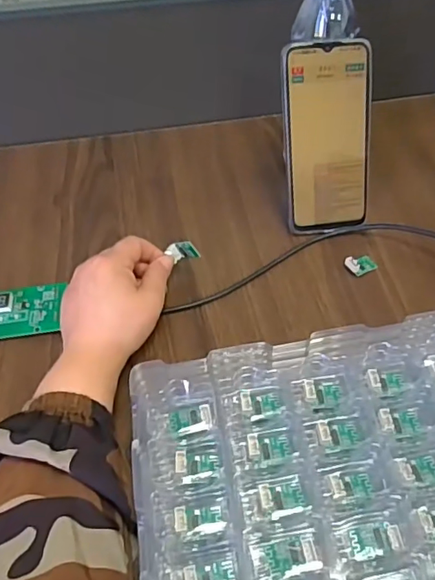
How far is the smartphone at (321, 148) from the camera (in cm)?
45.4
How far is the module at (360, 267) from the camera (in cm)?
45.8
